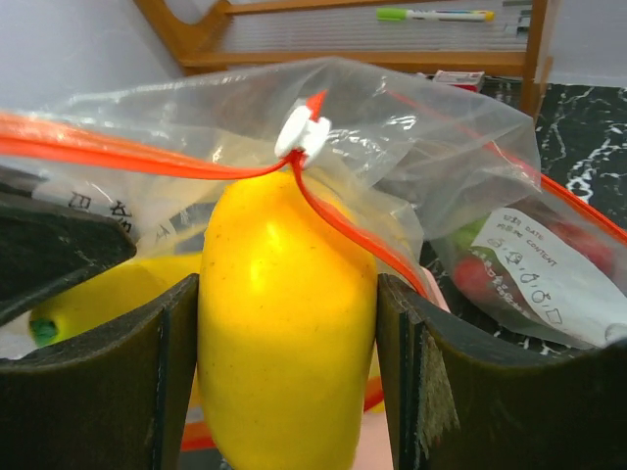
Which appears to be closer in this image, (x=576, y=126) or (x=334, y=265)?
(x=334, y=265)

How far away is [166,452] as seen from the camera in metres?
0.102

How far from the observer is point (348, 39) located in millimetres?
479

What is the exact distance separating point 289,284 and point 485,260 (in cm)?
24.7

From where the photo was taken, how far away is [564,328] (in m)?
0.250

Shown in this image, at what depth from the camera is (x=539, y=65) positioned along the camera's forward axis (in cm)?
35.6

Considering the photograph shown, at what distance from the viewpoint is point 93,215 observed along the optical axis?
101mm

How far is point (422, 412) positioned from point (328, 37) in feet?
1.653

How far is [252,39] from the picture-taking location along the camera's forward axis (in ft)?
1.858

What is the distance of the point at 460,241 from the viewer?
0.327 metres

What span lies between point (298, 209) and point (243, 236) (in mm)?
19

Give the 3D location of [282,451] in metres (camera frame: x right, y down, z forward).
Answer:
(-0.010, 0.066, 0.119)

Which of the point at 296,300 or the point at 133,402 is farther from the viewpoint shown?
the point at 296,300

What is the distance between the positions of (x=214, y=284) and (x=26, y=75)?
521 mm

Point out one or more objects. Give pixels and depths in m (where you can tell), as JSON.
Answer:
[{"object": "mango-like fruit", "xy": [285, 275], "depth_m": 0.114}, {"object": "slider", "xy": [302, 132], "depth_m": 0.107}, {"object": "zip-top bag", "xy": [431, 128]}]

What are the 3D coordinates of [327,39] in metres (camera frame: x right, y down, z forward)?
(0.017, -0.257, 0.496)

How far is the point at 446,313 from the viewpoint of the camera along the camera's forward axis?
102 mm

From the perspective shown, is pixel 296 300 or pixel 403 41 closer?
pixel 296 300
